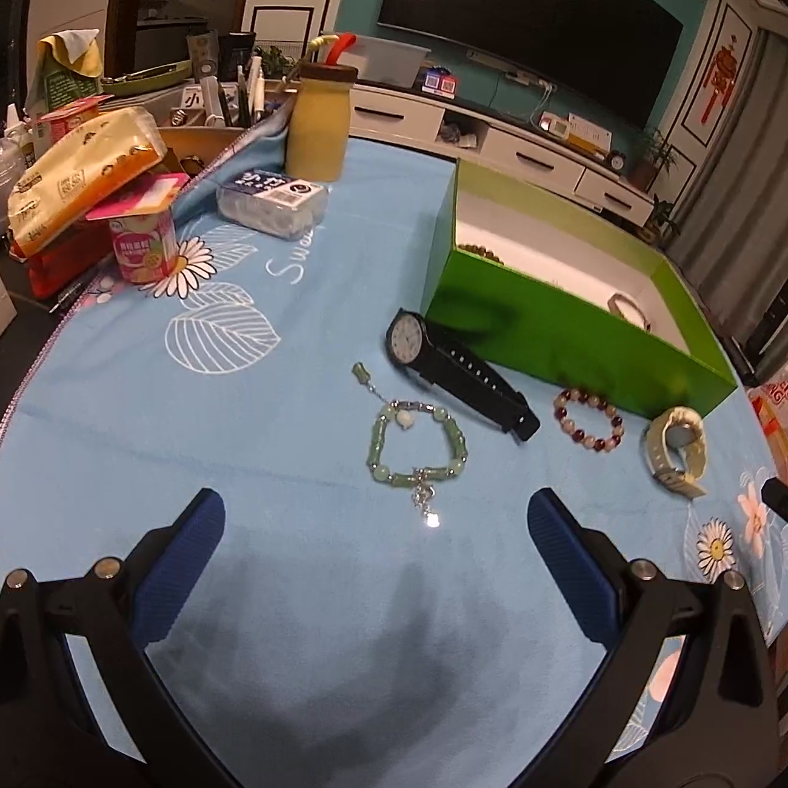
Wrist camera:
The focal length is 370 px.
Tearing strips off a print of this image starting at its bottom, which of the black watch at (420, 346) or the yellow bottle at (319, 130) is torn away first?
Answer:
the black watch
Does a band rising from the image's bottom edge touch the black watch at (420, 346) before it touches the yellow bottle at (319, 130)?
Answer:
yes
